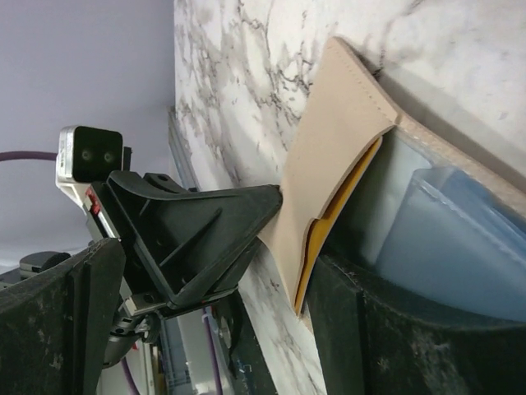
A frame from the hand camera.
How far must the arm move sideways so the gripper is aligned with the card holder at pixel 465,254?
A: right: 2.6 inches
B: left: 2.6 inches
A: right: 2.6 inches

Depth reading at the card holder at pixel 465,254?
A: 1.7 inches
B: 3.5 inches
B: 3.5 inches

